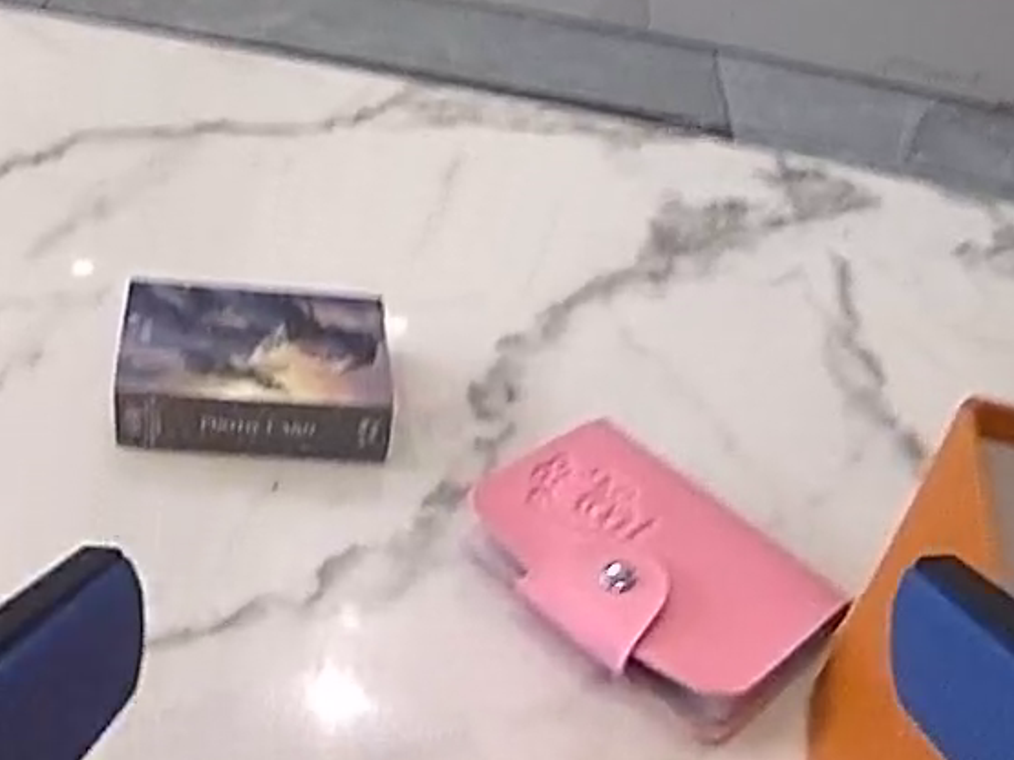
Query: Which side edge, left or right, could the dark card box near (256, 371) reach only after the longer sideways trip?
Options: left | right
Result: right
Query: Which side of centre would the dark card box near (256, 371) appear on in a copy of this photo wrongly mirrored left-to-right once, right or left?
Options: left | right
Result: right
